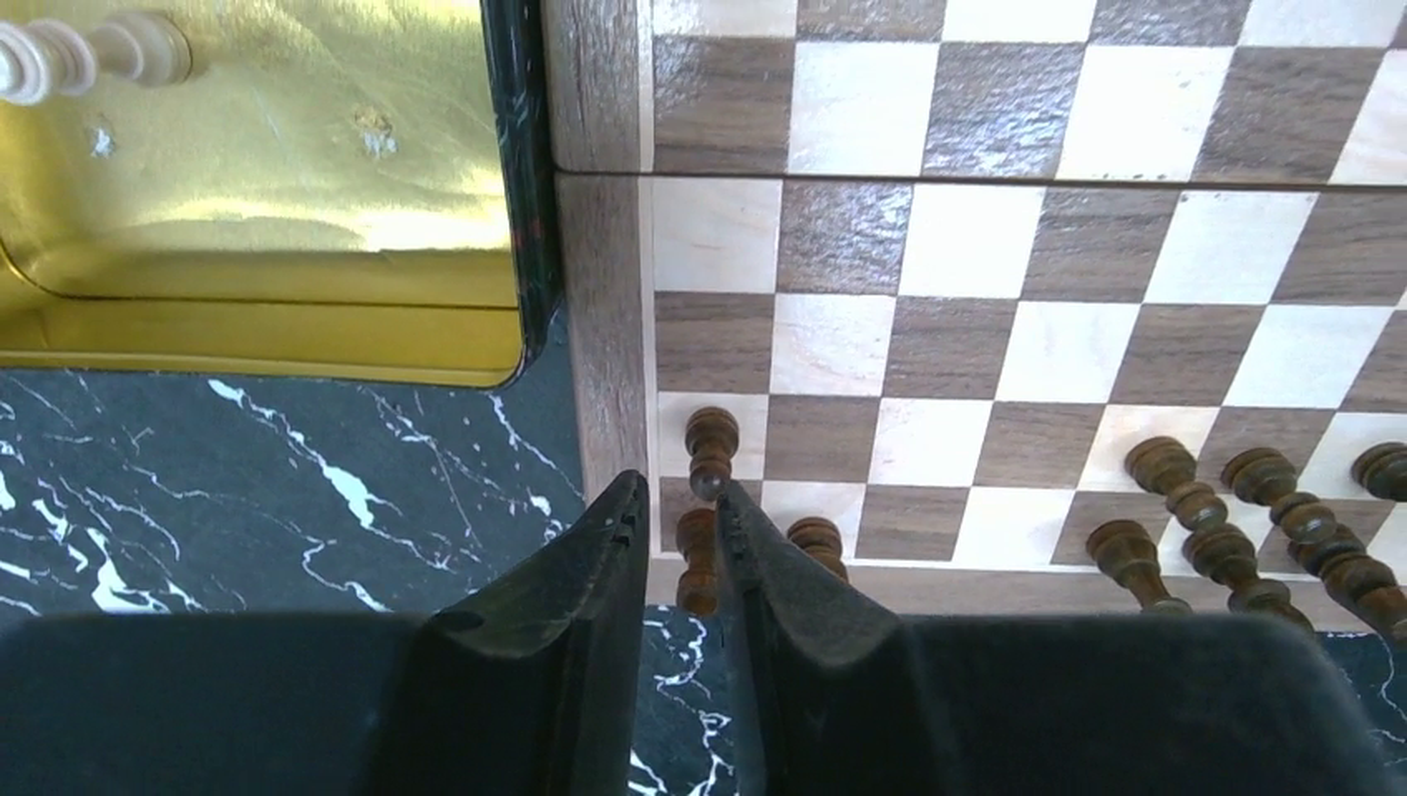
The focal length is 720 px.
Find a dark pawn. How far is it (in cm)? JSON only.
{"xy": [710, 431], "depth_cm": 19.9}
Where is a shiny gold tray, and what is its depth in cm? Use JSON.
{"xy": [256, 211], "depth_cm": 20.0}
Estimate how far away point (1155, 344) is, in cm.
18.4
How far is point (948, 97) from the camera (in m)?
0.156
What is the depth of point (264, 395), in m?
0.236
